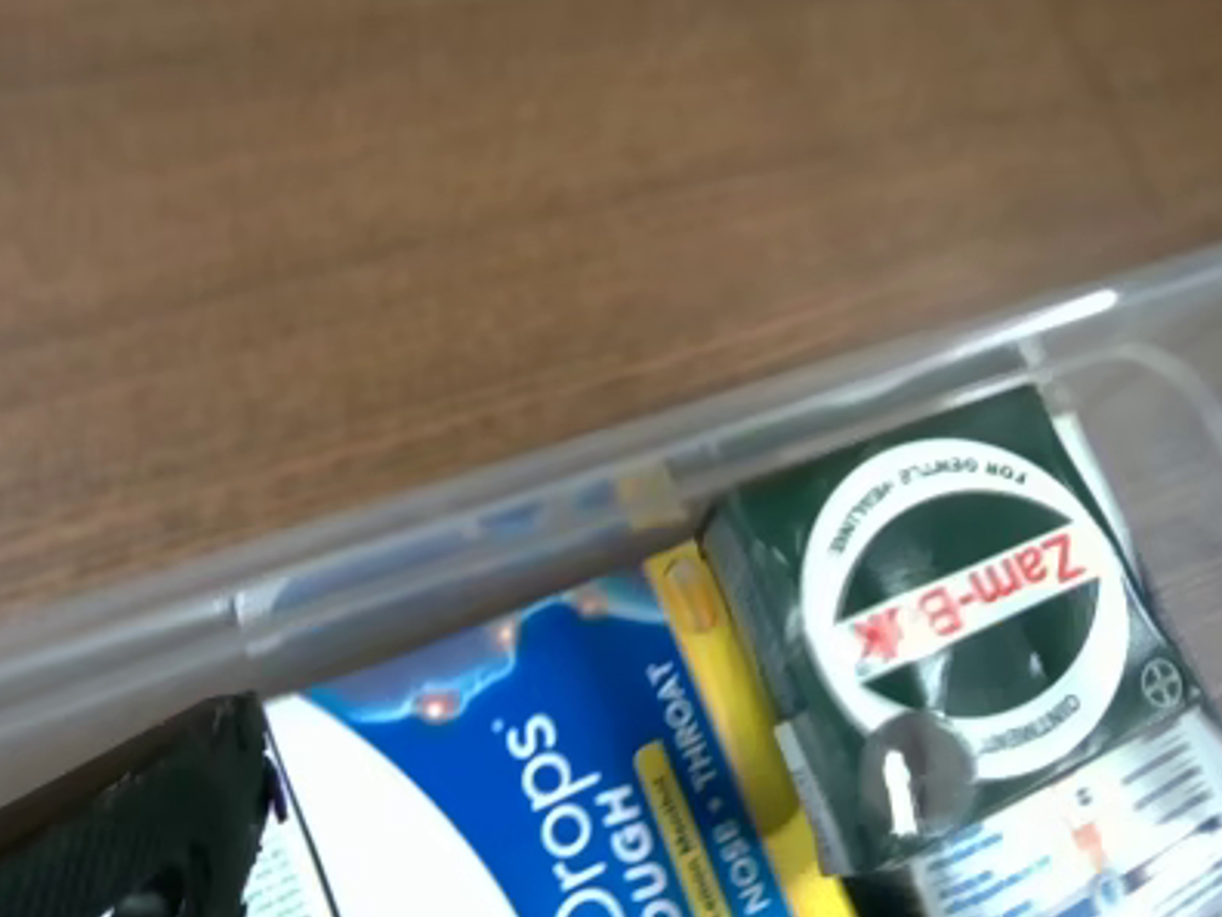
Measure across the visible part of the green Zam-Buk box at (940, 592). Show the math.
True size ≈ 6.0 cm
Edges: (881, 438), (1018, 795)
Size in pixels = √((1018 − 881)² + (795 − 438)²) = 382 px
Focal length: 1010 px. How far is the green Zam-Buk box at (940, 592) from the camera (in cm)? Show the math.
Distance = focal length × true size / size in pixels = 1010 × 6.0 / 382 = 15.9 cm
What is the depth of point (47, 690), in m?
0.182
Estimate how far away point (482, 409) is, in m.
0.226
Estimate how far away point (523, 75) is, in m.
0.260
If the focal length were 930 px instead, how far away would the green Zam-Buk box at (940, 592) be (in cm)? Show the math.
Distance = focal length × true size / size in pixels = 930 × 6.0 / 382 = 14.6 cm
